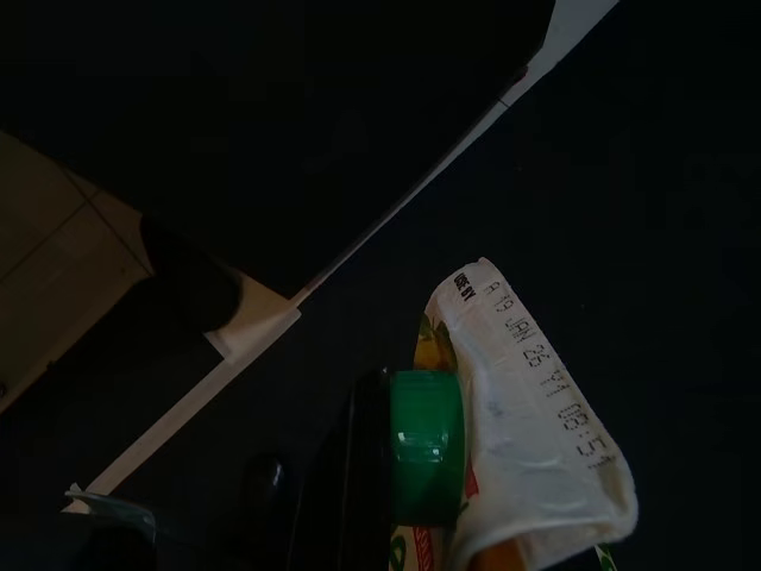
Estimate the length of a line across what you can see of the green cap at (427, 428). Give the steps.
Actual size ≈ 2.7 cm
Edge pixels: (427, 371), (427, 525)
Size in the image = 525 - 371 = 154 px
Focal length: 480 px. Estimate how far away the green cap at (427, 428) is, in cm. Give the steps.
Distance from the camera = focal length · actual size / size in the image = 480 · 2.7 / 154 = 8.4 cm
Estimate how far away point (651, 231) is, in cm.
63.8
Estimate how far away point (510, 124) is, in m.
0.708
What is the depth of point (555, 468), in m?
0.069
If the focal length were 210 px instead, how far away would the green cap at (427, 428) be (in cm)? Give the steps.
Distance from the camera = focal length · actual size / size in the image = 210 · 2.7 / 154 = 3.7 cm
